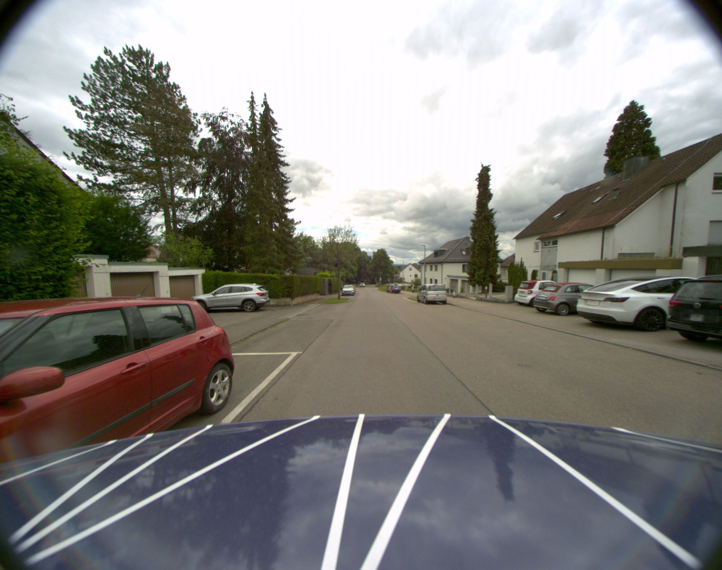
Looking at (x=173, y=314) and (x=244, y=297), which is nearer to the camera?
(x=173, y=314)

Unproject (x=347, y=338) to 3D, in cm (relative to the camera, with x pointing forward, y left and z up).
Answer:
(798, 47, -160)

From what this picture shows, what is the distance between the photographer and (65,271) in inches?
172

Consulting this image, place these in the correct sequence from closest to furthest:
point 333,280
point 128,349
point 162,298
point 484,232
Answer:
point 128,349 < point 162,298 < point 484,232 < point 333,280

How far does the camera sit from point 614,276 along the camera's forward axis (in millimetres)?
13055

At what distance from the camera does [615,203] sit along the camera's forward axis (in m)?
18.0

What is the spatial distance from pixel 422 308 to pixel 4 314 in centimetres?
1644

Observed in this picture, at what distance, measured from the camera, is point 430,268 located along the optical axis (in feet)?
176

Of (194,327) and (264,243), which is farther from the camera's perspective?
(264,243)

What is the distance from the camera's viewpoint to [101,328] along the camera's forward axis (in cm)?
209

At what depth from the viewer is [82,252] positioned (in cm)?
451

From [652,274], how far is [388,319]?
38.6ft

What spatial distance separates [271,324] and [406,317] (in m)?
6.27

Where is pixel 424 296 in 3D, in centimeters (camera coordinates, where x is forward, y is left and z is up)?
(1988, -487, -69)

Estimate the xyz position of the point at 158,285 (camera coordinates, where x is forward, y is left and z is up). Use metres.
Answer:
(13.00, 10.43, 0.13)

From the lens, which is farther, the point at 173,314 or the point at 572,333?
the point at 572,333

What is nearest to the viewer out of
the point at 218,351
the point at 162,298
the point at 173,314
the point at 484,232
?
the point at 173,314

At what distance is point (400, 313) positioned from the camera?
14.1 m

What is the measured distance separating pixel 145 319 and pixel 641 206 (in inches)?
935

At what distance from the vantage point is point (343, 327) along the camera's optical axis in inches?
396

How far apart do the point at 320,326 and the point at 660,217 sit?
21.6 m

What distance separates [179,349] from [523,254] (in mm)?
31985

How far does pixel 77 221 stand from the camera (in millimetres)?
4455
